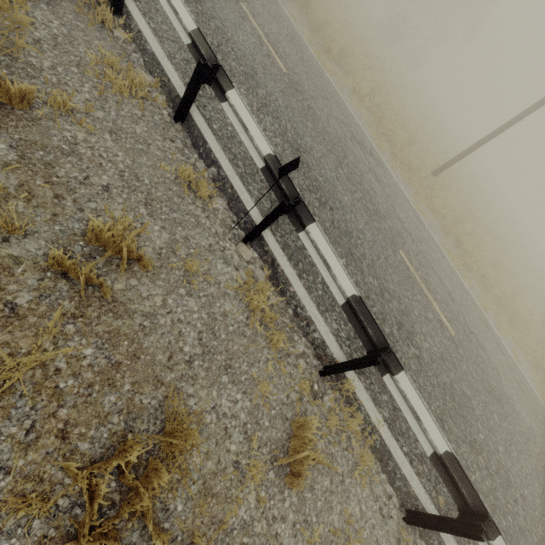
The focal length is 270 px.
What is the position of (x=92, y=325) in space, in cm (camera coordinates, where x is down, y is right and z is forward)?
(44, -149, 226)

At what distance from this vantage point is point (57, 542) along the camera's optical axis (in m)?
1.67

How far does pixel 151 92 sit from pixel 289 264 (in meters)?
3.14

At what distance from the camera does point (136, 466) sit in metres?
2.04

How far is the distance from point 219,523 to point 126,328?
177 cm

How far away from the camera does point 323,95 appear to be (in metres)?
7.86

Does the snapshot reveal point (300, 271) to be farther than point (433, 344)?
No

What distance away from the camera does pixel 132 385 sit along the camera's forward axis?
2246 millimetres

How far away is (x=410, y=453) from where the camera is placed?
3.70 meters

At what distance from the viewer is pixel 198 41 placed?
3547 millimetres

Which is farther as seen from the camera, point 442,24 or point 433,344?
point 442,24

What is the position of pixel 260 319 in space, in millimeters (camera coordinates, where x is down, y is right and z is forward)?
(579, -151, 3338)

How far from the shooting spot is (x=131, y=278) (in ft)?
8.57

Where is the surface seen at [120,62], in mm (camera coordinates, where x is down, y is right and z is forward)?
(-2910, -2107, 3777)

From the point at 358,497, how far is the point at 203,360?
94.9 inches

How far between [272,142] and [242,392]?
420 centimetres

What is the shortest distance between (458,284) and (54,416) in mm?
9479

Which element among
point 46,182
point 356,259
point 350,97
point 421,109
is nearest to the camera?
point 46,182

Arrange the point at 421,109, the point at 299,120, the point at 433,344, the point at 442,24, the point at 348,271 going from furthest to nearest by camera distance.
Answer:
the point at 442,24 > the point at 421,109 > the point at 299,120 > the point at 433,344 > the point at 348,271

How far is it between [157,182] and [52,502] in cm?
296

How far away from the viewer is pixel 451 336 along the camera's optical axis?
5.97 metres

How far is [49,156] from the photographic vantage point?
2637mm
